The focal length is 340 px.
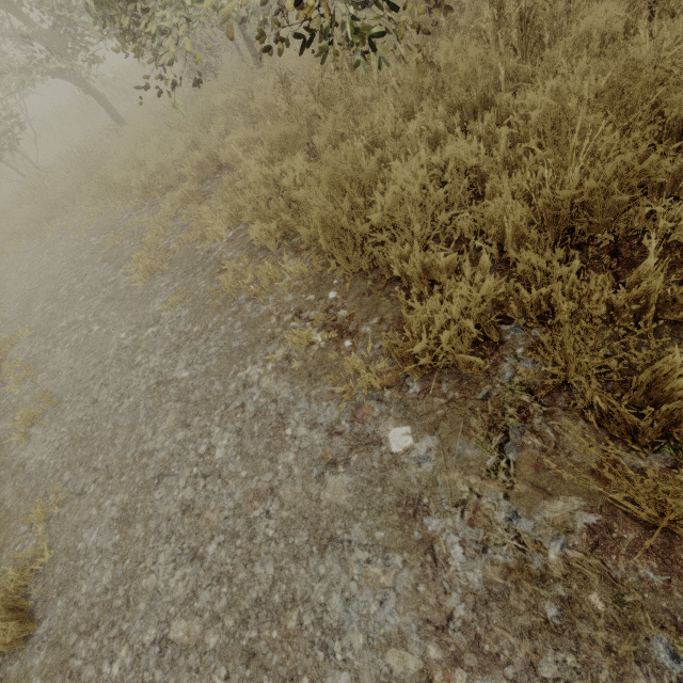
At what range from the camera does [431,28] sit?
4.70 meters

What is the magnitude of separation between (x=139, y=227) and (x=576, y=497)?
7.27 metres

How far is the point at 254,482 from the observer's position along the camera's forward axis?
2170 mm

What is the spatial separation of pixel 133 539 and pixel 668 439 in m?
3.06

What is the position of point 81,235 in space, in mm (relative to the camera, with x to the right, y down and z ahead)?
(-5808, -2373, 7633)

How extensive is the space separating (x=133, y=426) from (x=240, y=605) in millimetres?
1873

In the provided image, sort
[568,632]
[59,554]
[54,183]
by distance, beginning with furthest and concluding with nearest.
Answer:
[54,183] > [59,554] > [568,632]

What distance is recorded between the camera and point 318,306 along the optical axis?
2734 mm

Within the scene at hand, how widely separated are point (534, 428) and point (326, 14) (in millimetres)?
3086

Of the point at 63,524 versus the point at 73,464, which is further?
the point at 73,464

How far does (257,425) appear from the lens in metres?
2.44

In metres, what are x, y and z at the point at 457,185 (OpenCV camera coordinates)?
(0.98, -1.33, 2.90)

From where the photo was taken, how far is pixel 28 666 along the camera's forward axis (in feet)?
6.73

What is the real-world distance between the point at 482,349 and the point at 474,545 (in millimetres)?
1060

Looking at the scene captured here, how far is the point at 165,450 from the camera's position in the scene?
2650mm

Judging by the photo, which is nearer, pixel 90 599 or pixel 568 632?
pixel 568 632

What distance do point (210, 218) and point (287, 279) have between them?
92.3 inches

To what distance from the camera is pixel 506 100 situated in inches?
128

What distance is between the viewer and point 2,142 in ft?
37.3

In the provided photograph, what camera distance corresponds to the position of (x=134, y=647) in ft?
6.13

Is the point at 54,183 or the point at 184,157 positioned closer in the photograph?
the point at 184,157

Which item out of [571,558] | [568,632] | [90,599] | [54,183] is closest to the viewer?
[568,632]

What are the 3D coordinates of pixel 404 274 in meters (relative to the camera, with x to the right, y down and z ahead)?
(0.48, -0.50, 2.56)
